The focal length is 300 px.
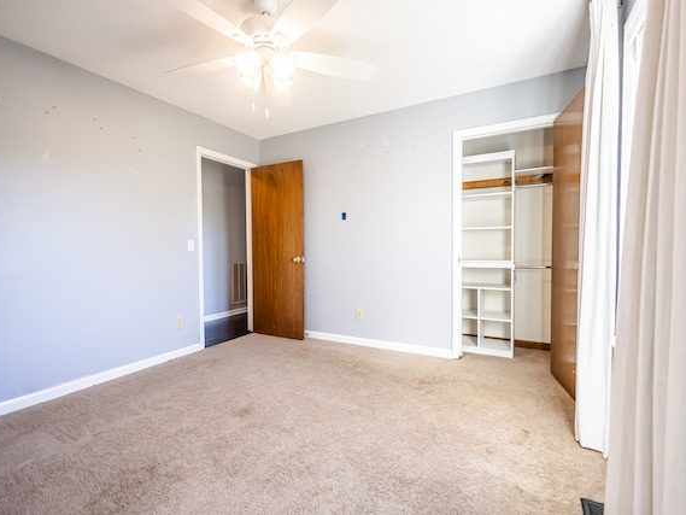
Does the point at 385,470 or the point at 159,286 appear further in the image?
the point at 159,286

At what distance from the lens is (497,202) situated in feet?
10.8

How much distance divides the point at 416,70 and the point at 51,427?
3.53 metres

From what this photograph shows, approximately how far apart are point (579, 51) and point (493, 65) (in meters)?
0.57

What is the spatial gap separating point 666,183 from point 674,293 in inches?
9.1

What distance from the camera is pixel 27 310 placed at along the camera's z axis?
84.8 inches

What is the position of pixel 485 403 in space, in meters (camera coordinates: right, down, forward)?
(1.00, 1.02, 2.07)

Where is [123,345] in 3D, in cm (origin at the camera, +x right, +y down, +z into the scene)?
(-190, 76, 266)

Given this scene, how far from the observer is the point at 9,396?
2.08 metres

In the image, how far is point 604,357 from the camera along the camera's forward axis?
1.57m

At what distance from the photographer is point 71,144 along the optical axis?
235 centimetres

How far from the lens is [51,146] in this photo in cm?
226

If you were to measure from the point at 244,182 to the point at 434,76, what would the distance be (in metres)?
3.71

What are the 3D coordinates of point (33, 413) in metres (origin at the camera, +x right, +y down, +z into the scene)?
(-2.06, 1.04, 2.05)

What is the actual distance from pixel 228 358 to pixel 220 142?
2394 mm

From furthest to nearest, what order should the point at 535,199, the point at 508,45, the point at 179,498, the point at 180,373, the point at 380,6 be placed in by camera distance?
the point at 535,199
the point at 180,373
the point at 508,45
the point at 380,6
the point at 179,498

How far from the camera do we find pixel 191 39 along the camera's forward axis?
80.7 inches

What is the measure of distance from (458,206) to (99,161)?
3143mm

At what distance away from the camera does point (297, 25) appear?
1.54 m

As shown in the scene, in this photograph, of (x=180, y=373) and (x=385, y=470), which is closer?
(x=385, y=470)

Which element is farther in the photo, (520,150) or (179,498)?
(520,150)

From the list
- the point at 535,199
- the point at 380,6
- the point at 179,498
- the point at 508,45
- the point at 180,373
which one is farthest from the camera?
the point at 535,199

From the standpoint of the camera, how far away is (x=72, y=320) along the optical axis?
93.0 inches
